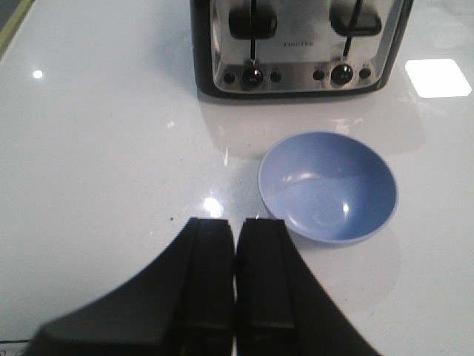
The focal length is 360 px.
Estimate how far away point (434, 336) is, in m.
0.320
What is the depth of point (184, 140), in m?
0.466
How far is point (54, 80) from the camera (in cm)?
54.4
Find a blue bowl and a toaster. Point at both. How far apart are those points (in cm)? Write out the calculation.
Blue bowl: pixel (324, 183), depth ≈ 41.3 cm
Toaster: pixel (257, 48), depth ≈ 44.7 cm
Gap across the image ≈ 18.0 cm
Depth gap = 44.7 - 41.3 = 3.4 cm
Distance = √(gap across the image² + depth gap²) = √(18.0² + 3.4²) = 18.3 cm
